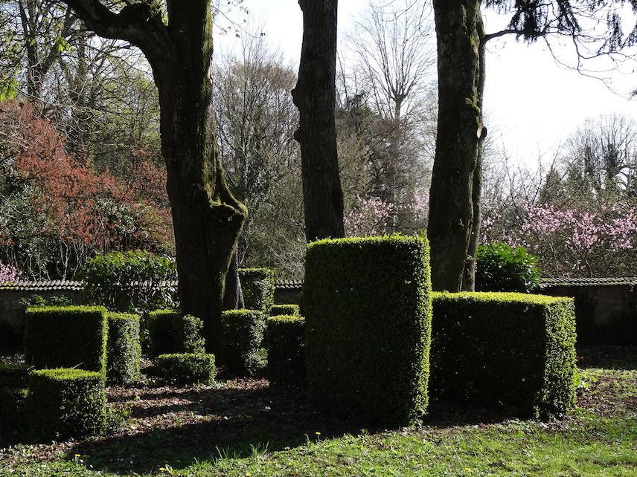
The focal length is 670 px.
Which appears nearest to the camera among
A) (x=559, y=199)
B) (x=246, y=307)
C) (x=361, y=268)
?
(x=361, y=268)

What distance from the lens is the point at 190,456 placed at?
207 inches

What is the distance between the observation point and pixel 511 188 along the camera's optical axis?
20837mm

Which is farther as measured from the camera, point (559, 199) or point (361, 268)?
point (559, 199)

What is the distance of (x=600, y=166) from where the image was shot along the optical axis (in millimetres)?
31370

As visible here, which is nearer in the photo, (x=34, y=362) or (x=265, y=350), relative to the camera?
(x=34, y=362)

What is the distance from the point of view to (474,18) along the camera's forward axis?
378 inches

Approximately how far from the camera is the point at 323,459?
5.14 meters

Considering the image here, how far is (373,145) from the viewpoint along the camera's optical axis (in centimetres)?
2675

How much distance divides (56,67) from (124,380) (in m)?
15.9

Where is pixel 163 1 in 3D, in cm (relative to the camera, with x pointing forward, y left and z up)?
(1381, 323, 493)

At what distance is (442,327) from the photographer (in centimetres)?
716

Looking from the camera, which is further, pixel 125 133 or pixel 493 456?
pixel 125 133

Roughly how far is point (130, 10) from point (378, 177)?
1800 cm

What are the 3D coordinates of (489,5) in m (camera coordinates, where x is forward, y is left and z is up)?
(10.57, -2.69, 3.67)

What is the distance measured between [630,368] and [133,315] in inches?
296

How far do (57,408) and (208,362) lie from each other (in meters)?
2.78

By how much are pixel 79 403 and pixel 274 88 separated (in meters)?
19.3

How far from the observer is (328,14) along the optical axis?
9.61 m

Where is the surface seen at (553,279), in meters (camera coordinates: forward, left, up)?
(13.88, -4.86, -0.86)

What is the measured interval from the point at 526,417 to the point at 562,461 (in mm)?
1389

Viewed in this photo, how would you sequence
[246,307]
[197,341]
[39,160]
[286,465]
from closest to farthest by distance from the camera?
[286,465]
[197,341]
[246,307]
[39,160]

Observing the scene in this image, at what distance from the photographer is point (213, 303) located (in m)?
9.43
